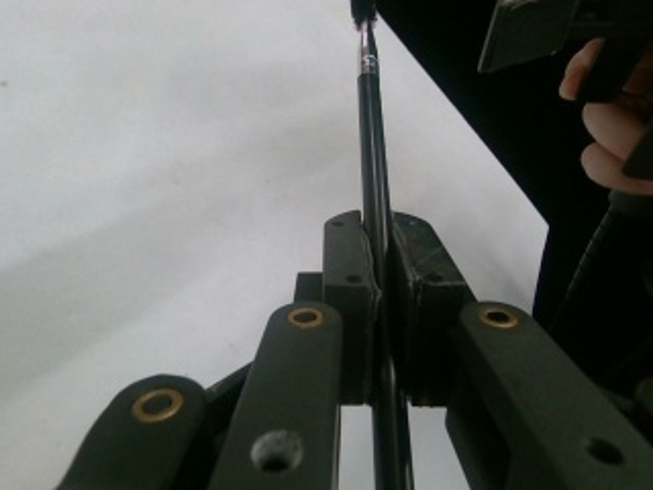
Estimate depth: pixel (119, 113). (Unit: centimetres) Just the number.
17.5
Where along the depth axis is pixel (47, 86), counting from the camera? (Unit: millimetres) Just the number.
160
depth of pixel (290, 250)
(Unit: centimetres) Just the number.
20.1
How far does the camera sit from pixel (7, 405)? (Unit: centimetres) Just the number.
10.6
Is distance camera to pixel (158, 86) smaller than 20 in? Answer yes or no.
yes
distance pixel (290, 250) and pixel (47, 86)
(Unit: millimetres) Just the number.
111
